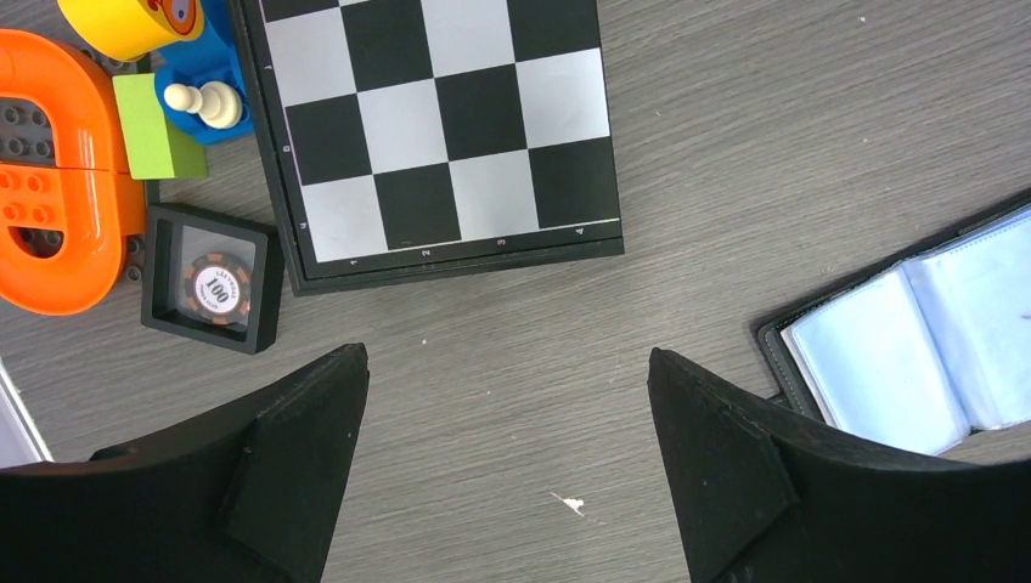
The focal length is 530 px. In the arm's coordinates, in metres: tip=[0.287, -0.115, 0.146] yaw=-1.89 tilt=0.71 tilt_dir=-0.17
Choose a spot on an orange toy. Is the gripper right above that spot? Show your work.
Orange toy: pixel (77, 199)
Going straight down, the gripper lands at: (539, 284)
Error right in the picture ≈ -0.239 m
Error up in the picture ≈ 0.045 m
Picture right, in the arm's axes = (cos(yaw), sin(yaw)) = (cos(-1.89), sin(-1.89)) = (-0.314, -0.949)
Picture up, in the arm's axes = (-sin(yaw), cos(yaw)) = (0.949, -0.314)
Move = error right × picture right + error up × picture up = -0.239 × (-0.314, -0.949) + 0.045 × (0.949, -0.314) = (0.118, 0.213) m
Target = tip + move = (0.287, -0.115) + (0.118, 0.213) = (0.405, 0.098) m
Distance to move = √(0.118² + 0.213²) = 0.244 m
Lined up (within 0.02 m)? 0.244 ≥ 0.02, so no
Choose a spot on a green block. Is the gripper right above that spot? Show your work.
Green block: pixel (165, 152)
Going straight down, the gripper lands at: (539, 284)
Error right in the picture ≈ -0.187 m
Error up in the picture ≈ 0.069 m
Picture right, in the arm's axes = (cos(yaw), sin(yaw)) = (cos(-1.89), sin(-1.89)) = (-0.314, -0.949)
Picture up, in the arm's axes = (-sin(yaw), cos(yaw)) = (0.949, -0.314)
Move = error right × picture right + error up × picture up = -0.187 × (-0.314, -0.949) + 0.069 × (0.949, -0.314) = (0.124, 0.156) m
Target = tip + move = (0.287, -0.115) + (0.124, 0.156) = (0.411, 0.041) m
Distance to move = √(0.124² + 0.156²) = 0.199 m
Lined up (within 0.02 m)? 0.199 ≥ 0.02, so no
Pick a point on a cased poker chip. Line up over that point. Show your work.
Cased poker chip: pixel (217, 278)
Going straight down, the gripper lands at: (539, 284)
Error right in the picture ≈ -0.179 m
Error up in the picture ≈ 0.002 m
Picture right, in the arm's axes = (cos(yaw), sin(yaw)) = (cos(-1.89), sin(-1.89)) = (-0.314, -0.949)
Picture up, in the arm's axes = (-sin(yaw), cos(yaw)) = (0.949, -0.314)
Move = error right × picture right + error up × picture up = -0.179 × (-0.314, -0.949) + 0.002 × (0.949, -0.314) = (0.058, 0.169) m
Target = tip + move = (0.287, -0.115) + (0.058, 0.169) = (0.345, 0.054) m
Distance to move = √(0.058² + 0.169²) = 0.179 m
Lined up already (within 0.02 m)? 0.179 ≥ 0.02, so no
